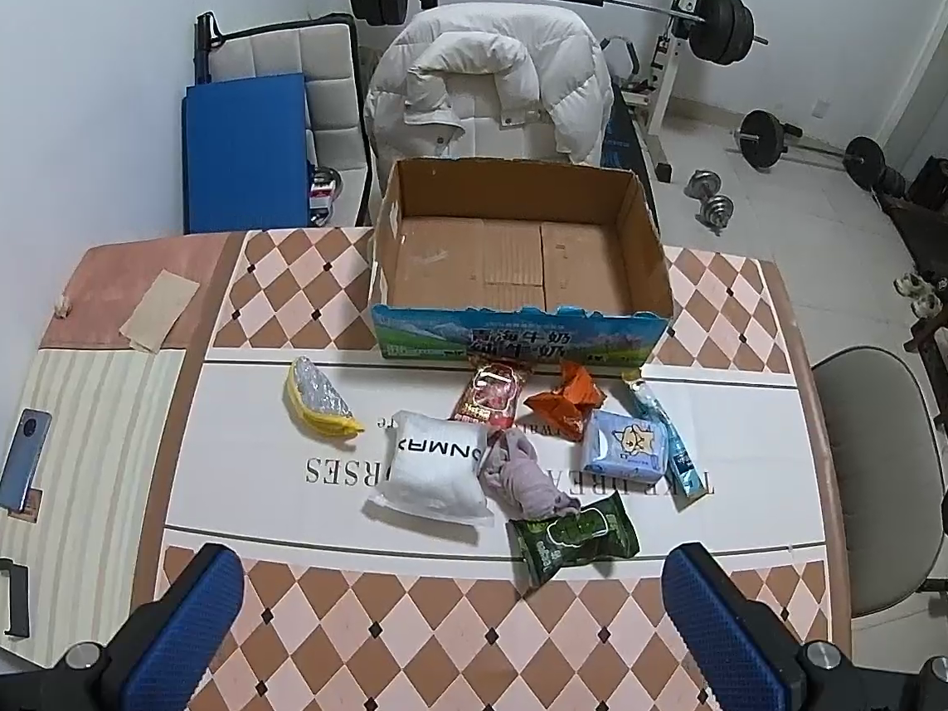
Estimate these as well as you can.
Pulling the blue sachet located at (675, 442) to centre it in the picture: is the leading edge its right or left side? Left.
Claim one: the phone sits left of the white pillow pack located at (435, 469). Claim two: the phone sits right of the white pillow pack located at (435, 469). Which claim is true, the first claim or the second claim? The first claim.
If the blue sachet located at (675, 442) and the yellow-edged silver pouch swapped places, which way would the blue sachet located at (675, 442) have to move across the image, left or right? Left.
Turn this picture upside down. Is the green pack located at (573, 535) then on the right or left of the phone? Left.
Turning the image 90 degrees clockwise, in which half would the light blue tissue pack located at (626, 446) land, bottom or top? Bottom.
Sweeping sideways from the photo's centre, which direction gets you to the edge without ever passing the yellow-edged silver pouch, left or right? Right.
